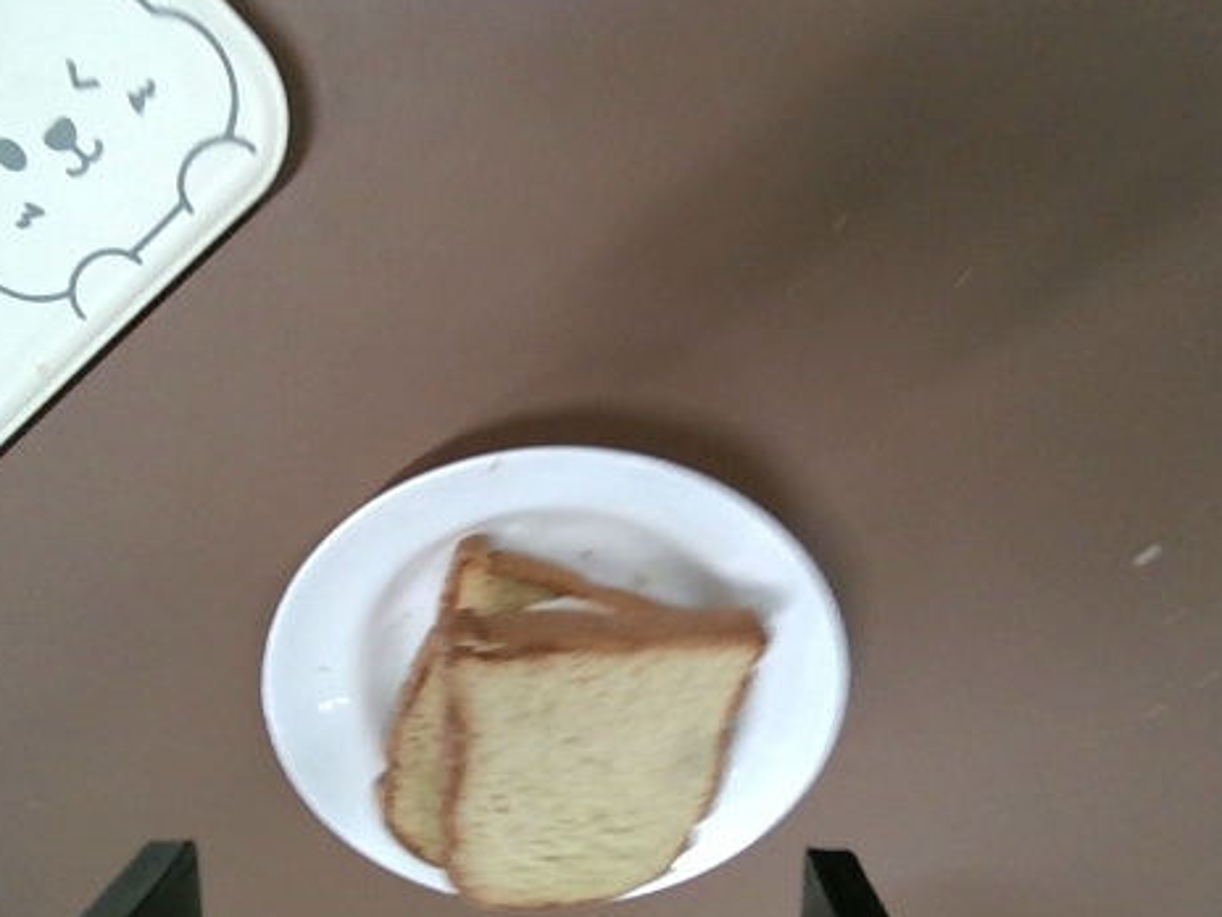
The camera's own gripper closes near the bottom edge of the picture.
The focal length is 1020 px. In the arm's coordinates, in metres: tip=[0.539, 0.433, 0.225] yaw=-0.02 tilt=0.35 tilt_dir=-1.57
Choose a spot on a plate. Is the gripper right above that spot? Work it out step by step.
Plate: at (351, 654)
Going straight down, the gripper lands at: (534, 382)
Offset right in the picture ≈ -0.075 m
Offset up in the picture ≈ -0.107 m
Picture right, in the arm's axes = (cos(yaw), sin(yaw)) = (cos(-0.02), sin(-0.02)) = (1.000, -0.020)
Picture up, in the arm's axes = (-sin(yaw), cos(yaw)) = (0.020, 1.000)
Move = offset right × picture right + offset up × picture up = -0.075 × (1.000, -0.020) + (-0.107) × (0.020, 1.000) = (-0.077, -0.105) m
Target = tip + move = (0.539, 0.433) + (-0.077, -0.105) = (0.462, 0.328) m
Length of the move = √((-0.077)² + (-0.105)²) = 0.130 m
Lined up (within 0.02 m)? 0.130 ≥ 0.02, so no
